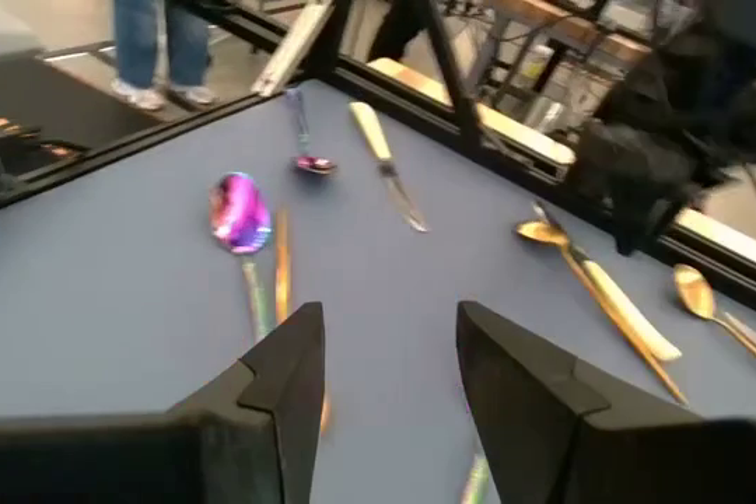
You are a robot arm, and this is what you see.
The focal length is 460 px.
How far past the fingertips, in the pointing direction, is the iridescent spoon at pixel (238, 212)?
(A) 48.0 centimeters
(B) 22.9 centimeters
B

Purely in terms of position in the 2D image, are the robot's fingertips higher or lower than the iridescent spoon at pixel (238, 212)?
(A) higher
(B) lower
B

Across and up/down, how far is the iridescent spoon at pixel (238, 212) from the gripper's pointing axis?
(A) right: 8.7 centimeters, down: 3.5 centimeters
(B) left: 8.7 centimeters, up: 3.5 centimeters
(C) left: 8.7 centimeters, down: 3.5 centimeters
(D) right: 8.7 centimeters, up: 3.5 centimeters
C

